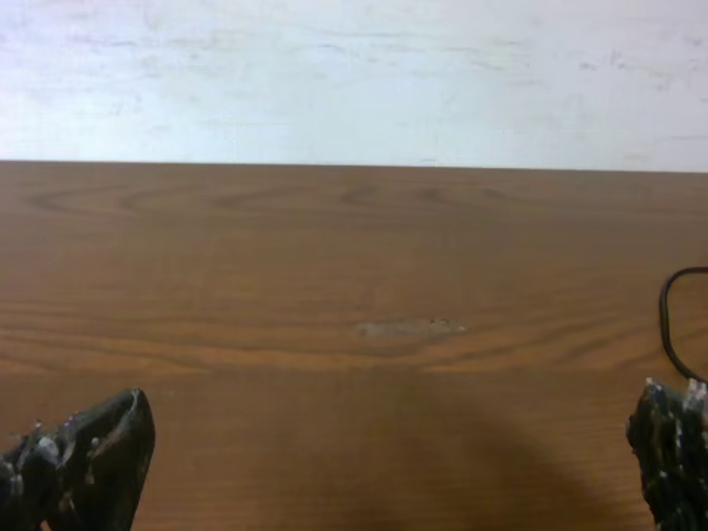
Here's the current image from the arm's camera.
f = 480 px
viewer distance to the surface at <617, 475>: 261 mm.
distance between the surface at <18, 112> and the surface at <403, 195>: 461 mm.
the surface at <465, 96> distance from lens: 568 mm.
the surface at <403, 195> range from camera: 547 mm.
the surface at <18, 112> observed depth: 580 mm.
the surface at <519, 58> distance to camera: 543 mm.
